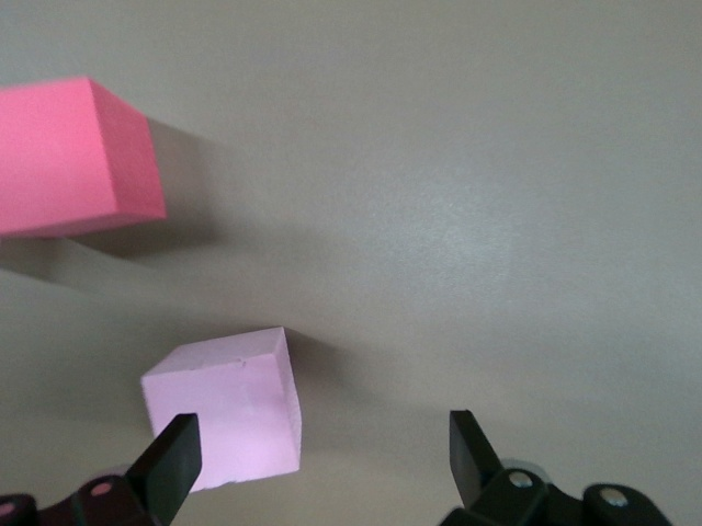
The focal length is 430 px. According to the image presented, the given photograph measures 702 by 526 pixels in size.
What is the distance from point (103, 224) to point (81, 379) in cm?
9.9

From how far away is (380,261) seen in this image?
258 millimetres

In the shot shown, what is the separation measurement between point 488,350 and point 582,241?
9.2cm

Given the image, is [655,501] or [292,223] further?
[655,501]

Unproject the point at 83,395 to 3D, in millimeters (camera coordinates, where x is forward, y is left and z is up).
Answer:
(247, 159, -77)

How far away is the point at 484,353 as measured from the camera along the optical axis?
0.268 metres

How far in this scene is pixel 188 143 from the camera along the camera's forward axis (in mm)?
244

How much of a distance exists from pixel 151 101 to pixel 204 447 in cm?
19.0

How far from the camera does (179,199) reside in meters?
0.246

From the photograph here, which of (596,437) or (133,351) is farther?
(596,437)

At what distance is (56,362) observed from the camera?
0.803 ft

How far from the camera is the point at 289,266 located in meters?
0.253

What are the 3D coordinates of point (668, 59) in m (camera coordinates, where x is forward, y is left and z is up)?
(0.266, -0.199, 0.130)

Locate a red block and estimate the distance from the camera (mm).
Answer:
(72, 153), 183 mm

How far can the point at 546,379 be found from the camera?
273 mm

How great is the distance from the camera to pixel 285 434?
199 millimetres

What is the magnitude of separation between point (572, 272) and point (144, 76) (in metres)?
0.284
